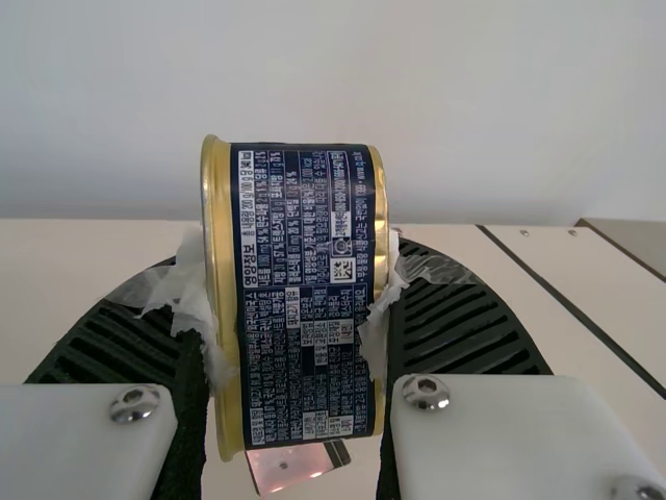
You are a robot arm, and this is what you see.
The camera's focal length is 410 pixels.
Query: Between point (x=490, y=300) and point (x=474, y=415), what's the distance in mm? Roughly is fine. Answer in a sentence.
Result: The 3D distance between point (x=490, y=300) and point (x=474, y=415) comes to 40 millimeters.
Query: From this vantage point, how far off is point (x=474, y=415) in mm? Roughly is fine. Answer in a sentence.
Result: Point (x=474, y=415) lies at roughly 64 millimeters from the camera.
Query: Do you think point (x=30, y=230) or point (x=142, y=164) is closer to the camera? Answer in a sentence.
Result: Of point (x=30, y=230) and point (x=142, y=164), the one in front from the camera's view is point (x=30, y=230).
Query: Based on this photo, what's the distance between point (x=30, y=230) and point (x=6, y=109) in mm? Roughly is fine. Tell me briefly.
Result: Straight-line distance, point (x=30, y=230) to point (x=6, y=109): 93 millimeters.
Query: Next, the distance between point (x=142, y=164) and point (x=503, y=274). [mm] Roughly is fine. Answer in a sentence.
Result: Measured in 3D, the distance from point (x=142, y=164) to point (x=503, y=274) is 420 millimeters.
